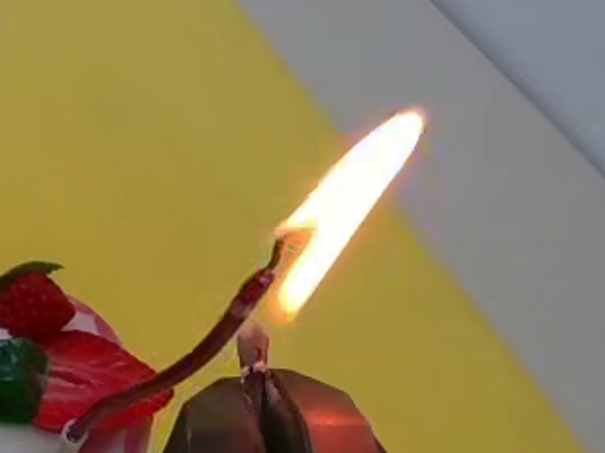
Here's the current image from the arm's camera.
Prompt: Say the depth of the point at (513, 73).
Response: About 76.4 centimetres.

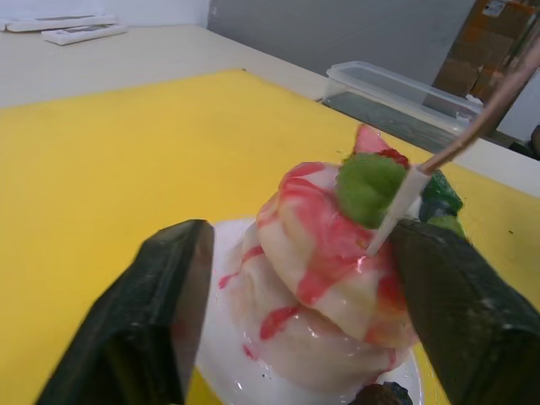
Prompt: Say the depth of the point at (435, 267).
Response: About 7.5 centimetres.

